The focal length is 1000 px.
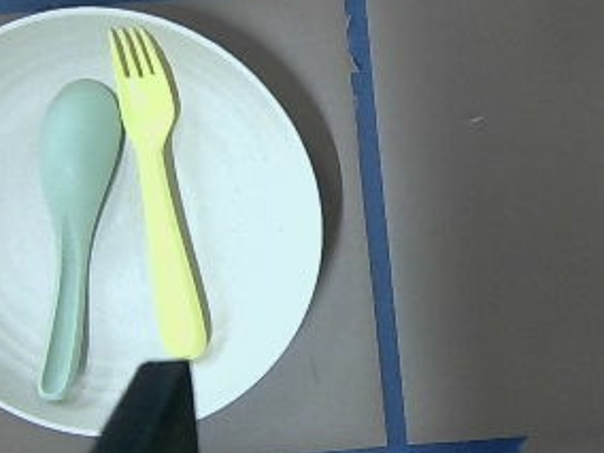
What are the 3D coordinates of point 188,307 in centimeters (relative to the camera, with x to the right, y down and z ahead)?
(-5.2, 3.7, 47.6)

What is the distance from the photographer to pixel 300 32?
1.488ft

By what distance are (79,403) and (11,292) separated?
6.2 cm

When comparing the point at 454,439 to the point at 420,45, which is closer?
the point at 420,45

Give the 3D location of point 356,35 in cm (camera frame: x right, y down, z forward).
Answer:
(2.5, -8.7, 45.0)

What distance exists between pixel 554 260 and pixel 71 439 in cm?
25.5

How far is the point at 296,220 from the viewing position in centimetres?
46.7

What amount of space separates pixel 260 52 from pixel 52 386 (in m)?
0.186

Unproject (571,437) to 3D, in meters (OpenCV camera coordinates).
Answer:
(0.132, 0.103, 0.485)

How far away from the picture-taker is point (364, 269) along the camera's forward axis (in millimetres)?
478

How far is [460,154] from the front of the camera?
457 mm

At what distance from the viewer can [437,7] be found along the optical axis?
0.441m

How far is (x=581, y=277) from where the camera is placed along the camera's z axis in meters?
0.464

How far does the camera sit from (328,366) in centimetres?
49.3

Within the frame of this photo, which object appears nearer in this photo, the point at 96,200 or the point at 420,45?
the point at 420,45

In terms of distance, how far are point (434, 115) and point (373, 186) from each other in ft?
0.145

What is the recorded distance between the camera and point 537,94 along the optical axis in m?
0.445

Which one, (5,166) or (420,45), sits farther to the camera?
(5,166)

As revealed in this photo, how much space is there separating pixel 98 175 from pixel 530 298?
0.688ft

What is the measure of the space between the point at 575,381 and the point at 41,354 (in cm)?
25.7

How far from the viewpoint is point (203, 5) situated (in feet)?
1.498
